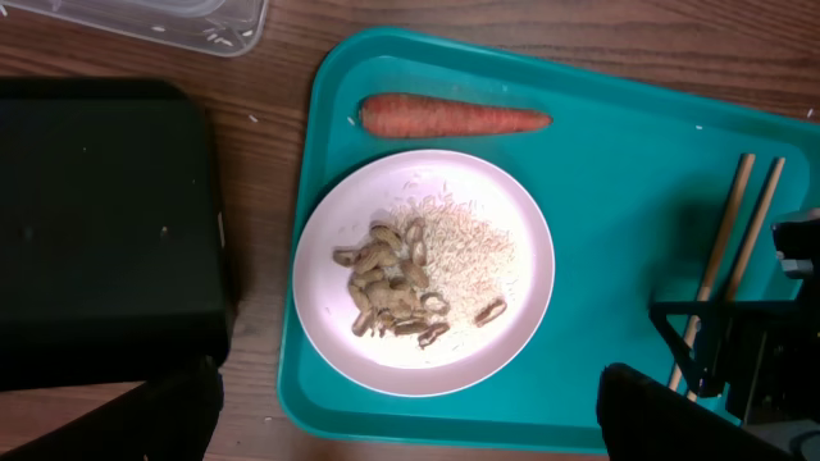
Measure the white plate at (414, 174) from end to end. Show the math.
Actual size ≈ 18.7 cm
Endpoints: (294, 273), (554, 273)
Size in the image = 554 - 294 = 260 px
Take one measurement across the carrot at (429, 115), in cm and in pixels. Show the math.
Actual size ≈ 12.7 cm
Endpoints: (360, 115), (549, 115)
Size in the image = 549 - 360 = 189 px
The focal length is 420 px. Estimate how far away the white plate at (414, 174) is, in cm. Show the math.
Distance = focal length * actual size / size in the image = 420 * 18.7 / 260 = 30.2 cm
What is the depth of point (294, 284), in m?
0.28
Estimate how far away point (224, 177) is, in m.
0.28
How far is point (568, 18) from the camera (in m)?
0.28
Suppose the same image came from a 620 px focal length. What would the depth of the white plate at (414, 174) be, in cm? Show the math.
Distance = focal length * actual size / size in the image = 620 * 18.7 / 260 = 44.6 cm
